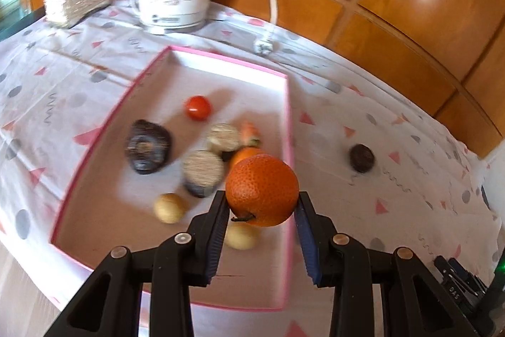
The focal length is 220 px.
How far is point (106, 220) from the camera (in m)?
0.14
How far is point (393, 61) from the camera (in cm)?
43.8
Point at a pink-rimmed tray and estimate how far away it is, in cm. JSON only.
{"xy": [105, 212], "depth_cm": 14.7}
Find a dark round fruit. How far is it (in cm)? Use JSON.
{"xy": [362, 160], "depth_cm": 27.7}
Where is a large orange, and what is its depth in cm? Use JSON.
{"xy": [261, 186], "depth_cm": 10.2}
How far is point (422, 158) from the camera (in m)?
0.37
